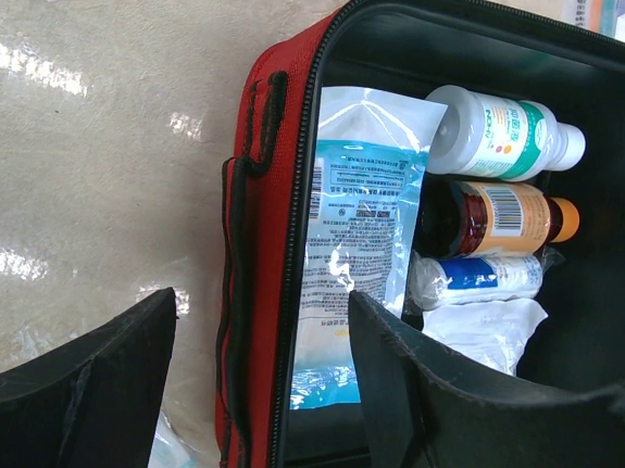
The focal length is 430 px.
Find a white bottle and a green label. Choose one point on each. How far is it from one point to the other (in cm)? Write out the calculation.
White bottle: at (490, 137), depth ≈ 20.9 cm
Green label: at (536, 137), depth ≈ 22.1 cm
Difference in the image plane ≈ 3.0 cm
Depth difference = 22.1 − 20.9 = 1.2 cm
Distance = √(difference in the image plane² + depth difference²) = √(3.0² + 1.2²) = 3.2 cm
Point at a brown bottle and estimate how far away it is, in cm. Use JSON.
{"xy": [469, 218], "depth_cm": 21.6}
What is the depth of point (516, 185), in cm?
24.0
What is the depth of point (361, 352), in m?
0.125
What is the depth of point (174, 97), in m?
0.203
